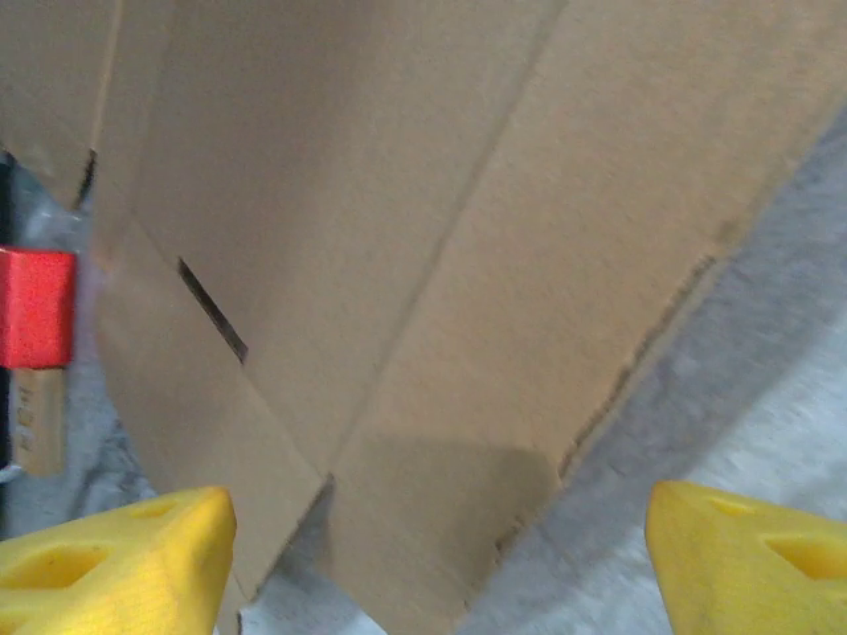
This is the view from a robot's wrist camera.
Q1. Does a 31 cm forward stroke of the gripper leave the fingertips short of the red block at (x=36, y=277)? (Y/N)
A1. N

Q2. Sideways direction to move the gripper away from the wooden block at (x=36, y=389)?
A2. right

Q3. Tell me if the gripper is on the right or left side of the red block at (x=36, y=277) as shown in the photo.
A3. right

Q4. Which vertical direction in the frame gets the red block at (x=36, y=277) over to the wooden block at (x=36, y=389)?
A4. down

